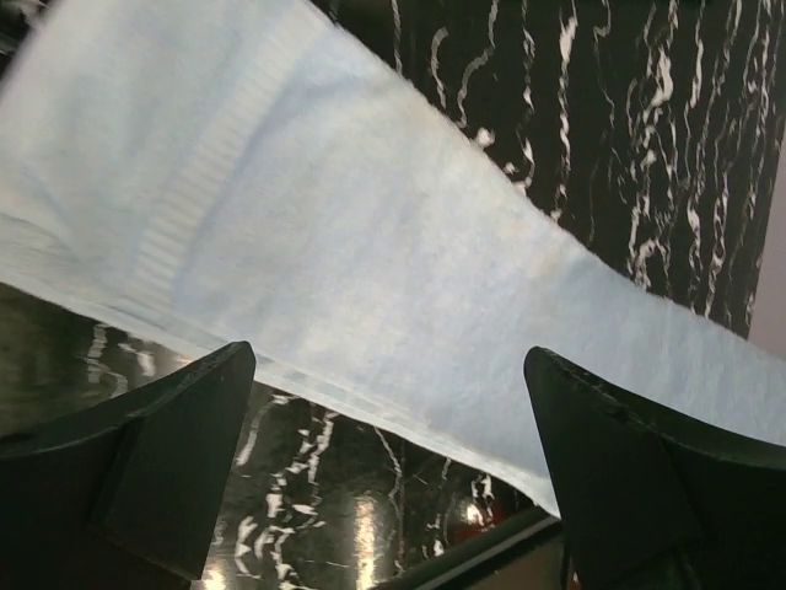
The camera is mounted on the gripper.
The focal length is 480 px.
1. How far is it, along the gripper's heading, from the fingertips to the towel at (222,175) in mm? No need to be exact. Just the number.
99
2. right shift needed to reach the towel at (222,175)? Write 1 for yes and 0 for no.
0
